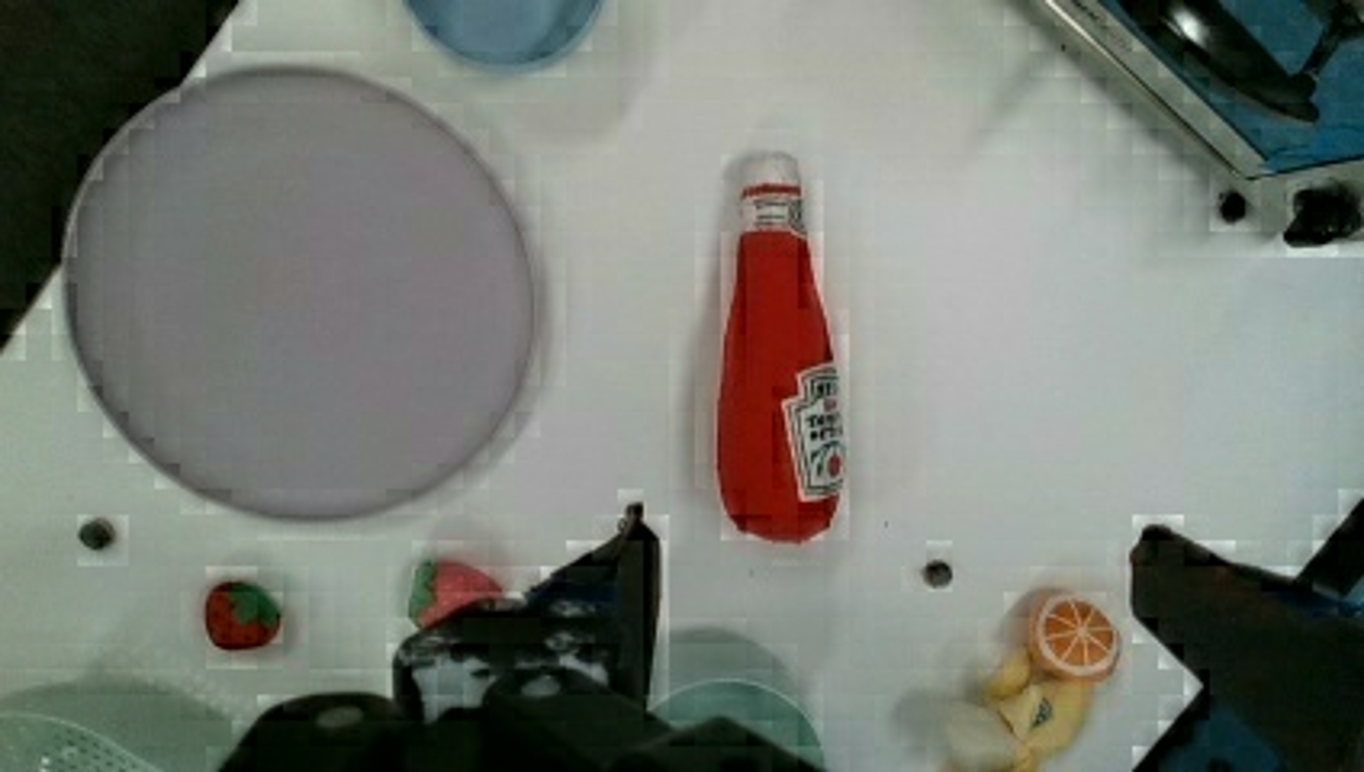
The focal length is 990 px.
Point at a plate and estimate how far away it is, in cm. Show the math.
Position in the image: (300, 294)
Endpoints: (299, 72), (299, 516)
Size in the image = 516 − 72 = 444 px
Real size ≈ 23.2 cm
Distance = focal length × real size ÷ size in the image = 990 × 23.2 ÷ 444 = 51.7 cm
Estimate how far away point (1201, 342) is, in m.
0.53
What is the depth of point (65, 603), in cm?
54.6
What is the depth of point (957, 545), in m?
0.53
